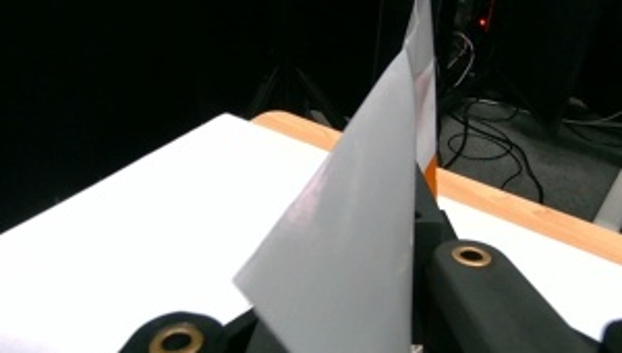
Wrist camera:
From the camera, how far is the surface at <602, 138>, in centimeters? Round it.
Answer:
About 165cm from the camera.
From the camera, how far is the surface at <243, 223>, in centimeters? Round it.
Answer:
About 37cm from the camera.
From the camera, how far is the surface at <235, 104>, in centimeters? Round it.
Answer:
About 139cm from the camera.
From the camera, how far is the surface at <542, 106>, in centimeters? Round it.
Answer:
About 146cm from the camera.
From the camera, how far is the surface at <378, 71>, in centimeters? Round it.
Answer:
About 136cm from the camera.
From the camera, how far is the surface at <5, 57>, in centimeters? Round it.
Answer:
About 86cm from the camera.
